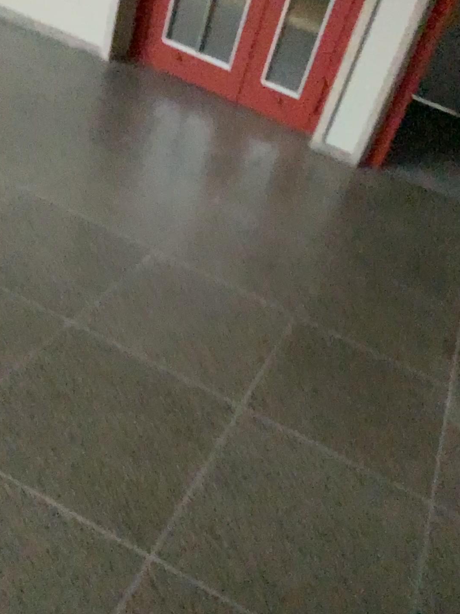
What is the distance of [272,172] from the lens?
4103 mm

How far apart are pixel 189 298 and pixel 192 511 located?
42.1 inches

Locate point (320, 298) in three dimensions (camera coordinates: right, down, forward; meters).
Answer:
(0.41, -0.04, 3.07)

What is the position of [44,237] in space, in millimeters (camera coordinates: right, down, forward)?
(-774, -290, 2815)

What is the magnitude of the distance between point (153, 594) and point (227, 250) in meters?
1.82

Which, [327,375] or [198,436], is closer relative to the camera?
[198,436]

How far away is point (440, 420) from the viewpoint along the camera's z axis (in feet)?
8.41

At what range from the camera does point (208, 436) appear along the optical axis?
214 centimetres

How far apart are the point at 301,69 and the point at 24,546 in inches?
151

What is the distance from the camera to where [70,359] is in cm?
226

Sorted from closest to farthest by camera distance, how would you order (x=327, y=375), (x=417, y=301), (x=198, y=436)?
(x=198, y=436) < (x=327, y=375) < (x=417, y=301)

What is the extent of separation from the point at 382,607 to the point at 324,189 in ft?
9.11

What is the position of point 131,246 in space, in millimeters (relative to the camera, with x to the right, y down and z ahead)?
(-432, -262, 2963)

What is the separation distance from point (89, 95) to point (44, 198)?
59.6 inches

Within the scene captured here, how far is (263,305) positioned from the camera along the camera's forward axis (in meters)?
2.88

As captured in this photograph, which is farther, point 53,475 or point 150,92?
point 150,92

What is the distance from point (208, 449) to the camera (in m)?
2.10

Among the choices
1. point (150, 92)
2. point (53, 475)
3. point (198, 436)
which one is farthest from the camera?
point (150, 92)

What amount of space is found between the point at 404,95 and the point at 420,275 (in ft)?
4.74

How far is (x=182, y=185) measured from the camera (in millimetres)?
3614

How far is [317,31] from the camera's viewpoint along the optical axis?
14.8 ft

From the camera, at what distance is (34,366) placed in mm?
2180
